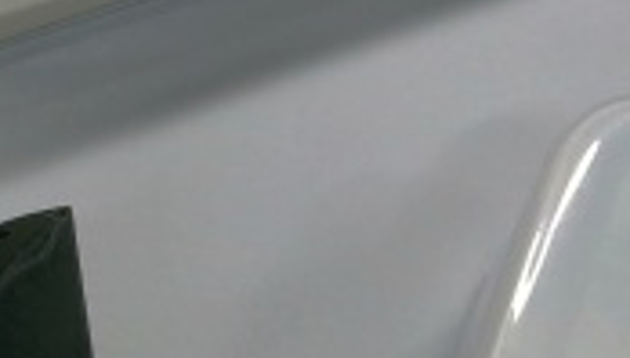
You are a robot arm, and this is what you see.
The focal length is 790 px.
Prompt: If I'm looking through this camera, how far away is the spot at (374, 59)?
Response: 10.3in

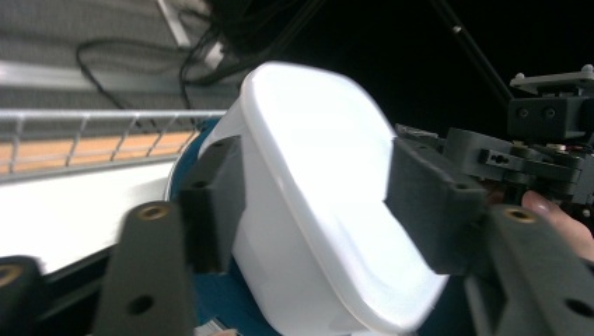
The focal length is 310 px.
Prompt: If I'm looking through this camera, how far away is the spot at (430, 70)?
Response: 50.2in

